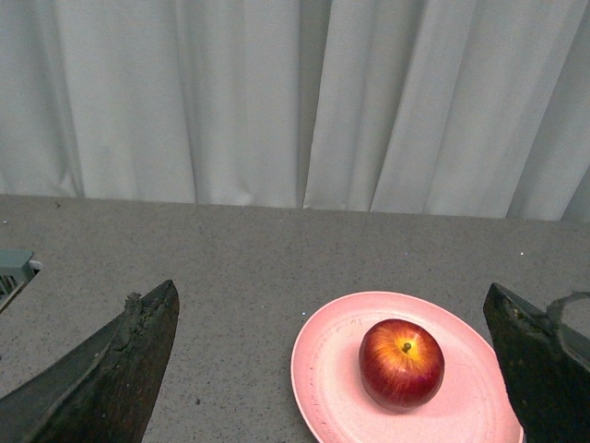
Input: Would the apple located at 401,363 be farther from the viewpoint than the plate located at 323,368?
Output: No.
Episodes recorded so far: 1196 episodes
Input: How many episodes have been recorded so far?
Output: So far, 1196 episodes have been recorded.
Input: closer to camera: pixel 571,89 or pixel 93,402?
Output: Pixel 93,402 is closer to the camera.
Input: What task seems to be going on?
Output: Possibly placing or picking up a fruit
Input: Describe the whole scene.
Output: A round, dark red fruit that looks like an apple sits on a pink plate on a speckled dark grey surface. Pale grey curtains hang behind it, and part of a grey object shows at the left edge. Two dark gripper fingers reach in from the lower left and right.
Input: How far does the camera sit from pixel 136,226? (in inches)
Output: Close to 24.4 in.
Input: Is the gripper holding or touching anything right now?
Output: No, the gripper's fingers are open and nothing is held between them.
